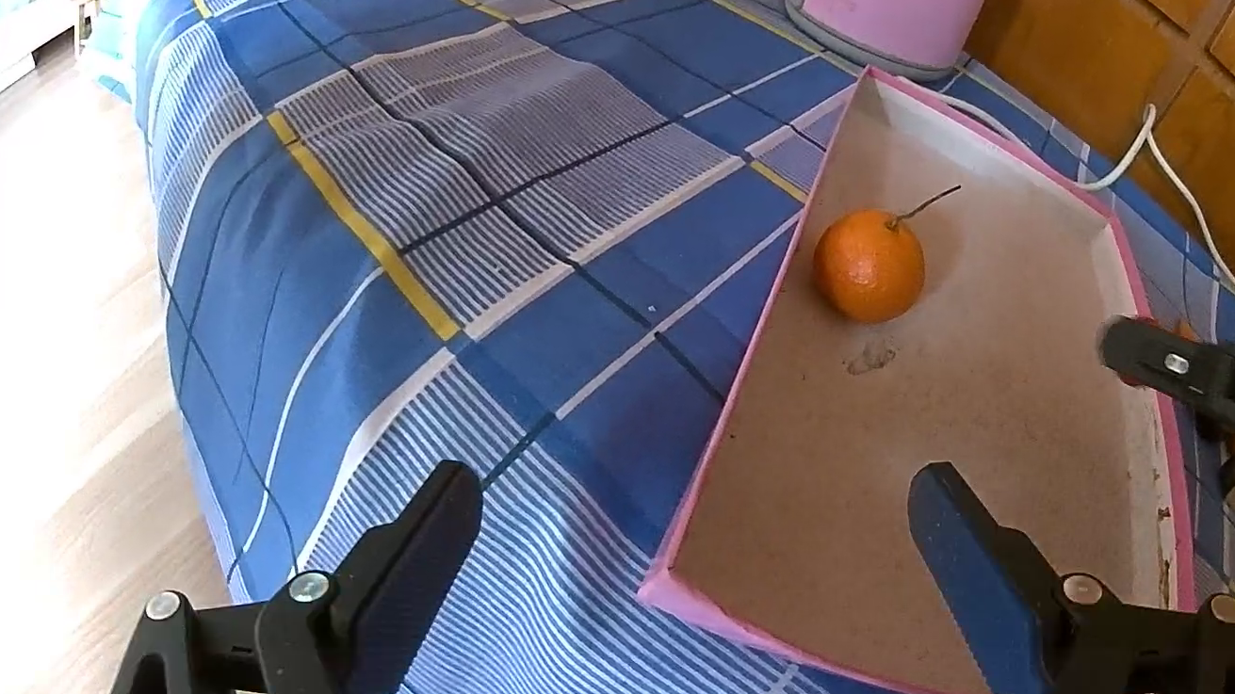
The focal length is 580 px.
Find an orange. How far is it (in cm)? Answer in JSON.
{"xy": [868, 255], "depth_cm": 18.1}
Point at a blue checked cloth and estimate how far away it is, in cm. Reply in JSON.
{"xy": [480, 162], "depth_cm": 20.6}
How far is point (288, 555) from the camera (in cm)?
14.4
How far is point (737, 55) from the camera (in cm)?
32.6
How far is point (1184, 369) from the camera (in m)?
0.13
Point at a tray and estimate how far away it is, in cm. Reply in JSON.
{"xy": [789, 549], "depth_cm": 14.1}
